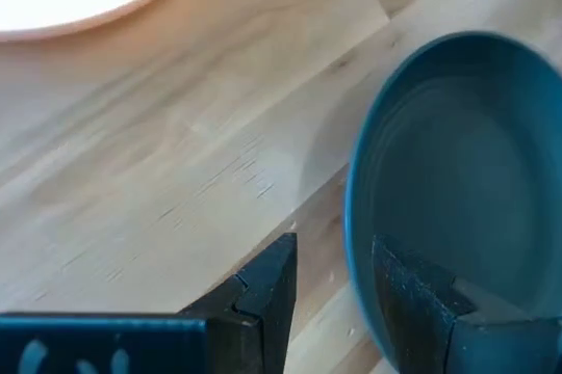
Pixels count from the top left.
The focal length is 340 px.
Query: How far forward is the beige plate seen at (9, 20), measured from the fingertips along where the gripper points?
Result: 19 mm forward.
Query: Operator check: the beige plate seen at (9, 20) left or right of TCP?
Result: Left for the beige plate seen at (9, 20).
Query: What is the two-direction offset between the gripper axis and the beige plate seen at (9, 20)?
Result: It's 103 mm left and 70 mm up in the gripper's frame.
